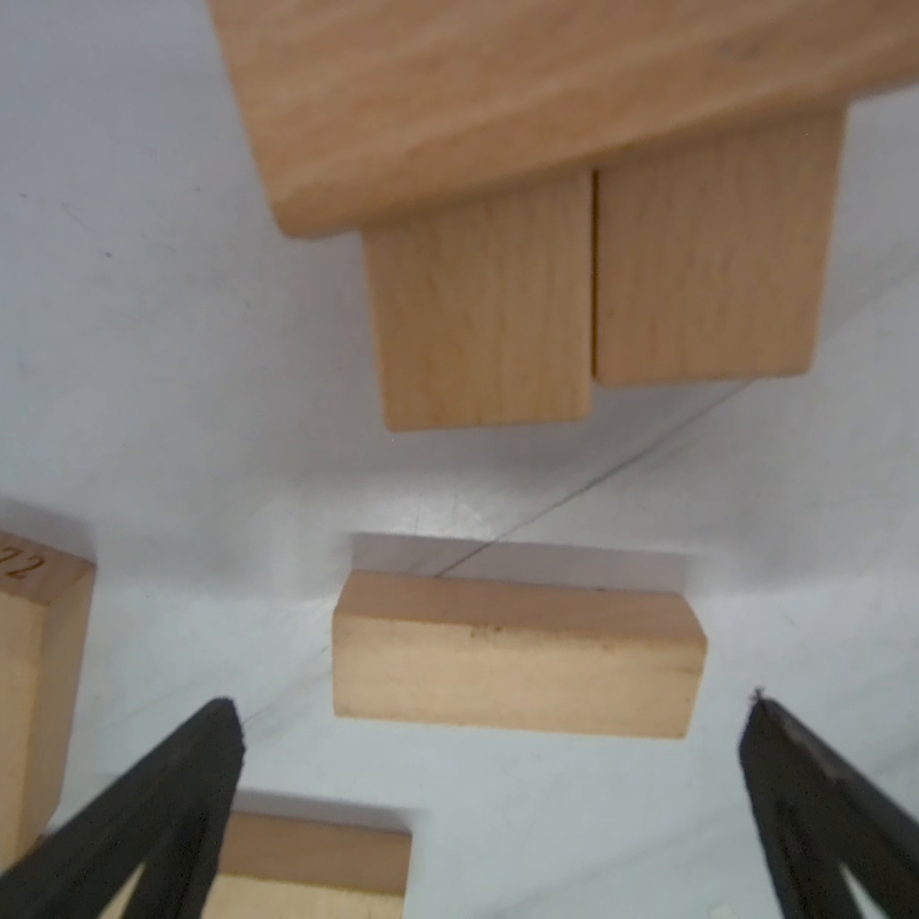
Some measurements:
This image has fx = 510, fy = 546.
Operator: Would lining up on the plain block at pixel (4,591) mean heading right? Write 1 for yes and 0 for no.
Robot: 0
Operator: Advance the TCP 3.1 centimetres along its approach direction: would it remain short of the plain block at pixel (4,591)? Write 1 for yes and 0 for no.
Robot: 0
